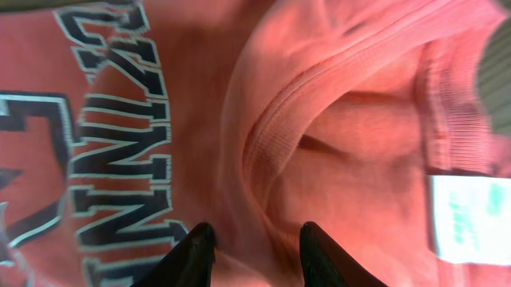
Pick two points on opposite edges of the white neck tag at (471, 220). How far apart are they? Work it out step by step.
Physical span ≈ 3.4 cm
Endpoints: (471, 177), (471, 262)
Apparent span = 262 - 177 = 85 px
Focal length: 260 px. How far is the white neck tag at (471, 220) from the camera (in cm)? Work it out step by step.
Depth = focal length * physical span / apparent span = 260 * 3.4 / 85 = 10.4 cm
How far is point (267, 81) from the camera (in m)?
0.11
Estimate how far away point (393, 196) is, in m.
0.11
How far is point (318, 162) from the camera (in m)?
0.11
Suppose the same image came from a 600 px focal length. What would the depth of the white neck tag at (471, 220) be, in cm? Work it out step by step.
Depth = focal length * physical span / apparent span = 600 * 3.4 / 85 = 24.0 cm
